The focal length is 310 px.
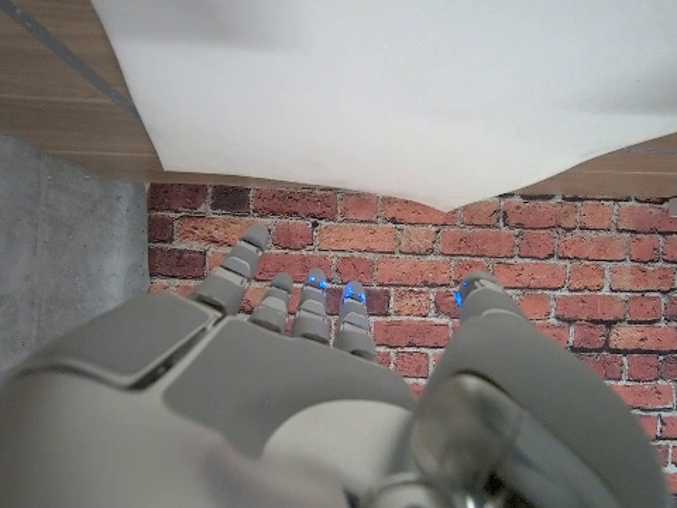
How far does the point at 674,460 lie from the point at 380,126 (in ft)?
3.521

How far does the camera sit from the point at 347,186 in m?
0.625

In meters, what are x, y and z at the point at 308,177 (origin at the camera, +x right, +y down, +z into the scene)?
(-0.054, -0.127, 0.572)

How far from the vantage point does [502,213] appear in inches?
29.64

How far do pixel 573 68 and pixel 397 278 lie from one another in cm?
51.1

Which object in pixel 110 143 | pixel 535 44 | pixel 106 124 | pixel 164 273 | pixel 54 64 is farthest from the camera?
pixel 164 273

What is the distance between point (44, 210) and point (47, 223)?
0.020 m

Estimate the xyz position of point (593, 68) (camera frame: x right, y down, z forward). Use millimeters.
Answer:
(217, -146, 269)

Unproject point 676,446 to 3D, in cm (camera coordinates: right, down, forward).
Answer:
(84.5, 44.6, 75.6)

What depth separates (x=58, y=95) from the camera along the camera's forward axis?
357mm

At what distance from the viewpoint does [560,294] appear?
75.2 centimetres

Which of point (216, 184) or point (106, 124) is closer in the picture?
point (106, 124)

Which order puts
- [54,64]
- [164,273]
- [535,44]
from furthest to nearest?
[164,273]
[54,64]
[535,44]

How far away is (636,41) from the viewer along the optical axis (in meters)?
0.237

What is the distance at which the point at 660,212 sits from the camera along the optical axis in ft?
2.542

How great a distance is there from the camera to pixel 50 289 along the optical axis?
1.777 feet

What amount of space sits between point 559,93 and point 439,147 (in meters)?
0.148

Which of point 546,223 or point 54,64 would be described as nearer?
point 54,64

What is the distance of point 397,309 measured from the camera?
0.731 metres

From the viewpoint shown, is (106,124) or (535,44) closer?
(535,44)

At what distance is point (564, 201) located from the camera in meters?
0.762

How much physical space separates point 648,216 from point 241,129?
3.183ft

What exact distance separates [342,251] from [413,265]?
17.4 cm
